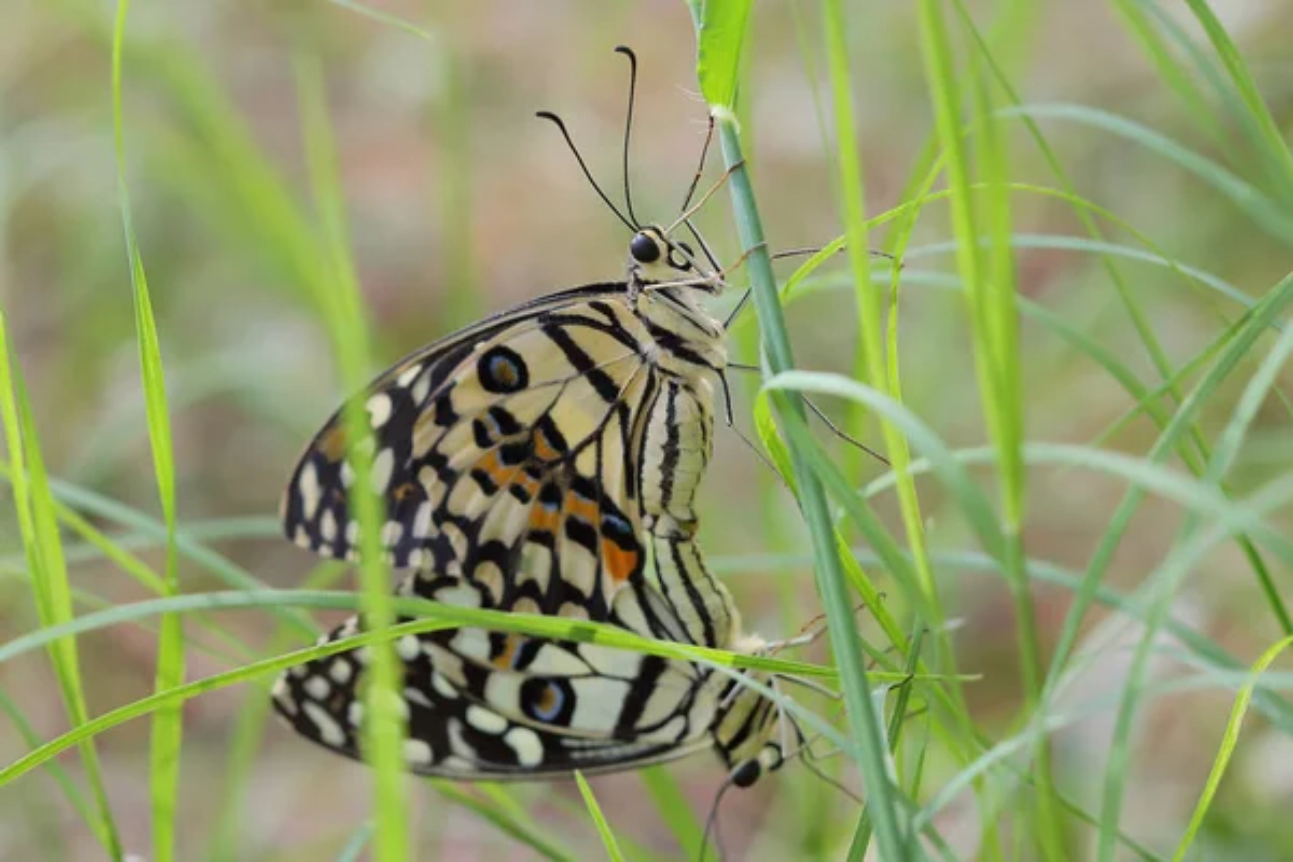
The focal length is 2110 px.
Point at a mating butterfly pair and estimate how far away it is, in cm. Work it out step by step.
Position in the image: (546, 535)
Endpoints: (513, 774), (630, 57)
Apparent size = √((630 − 513)² + (774 − 57)²) = 726 px
Real size ≈ 6.6 cm
Depth = focal length × real size / apparent size = 2110 × 6.6 / 726 = 19.2 cm
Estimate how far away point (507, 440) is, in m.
0.193
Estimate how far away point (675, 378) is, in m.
0.184
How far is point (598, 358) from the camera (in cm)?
19.0
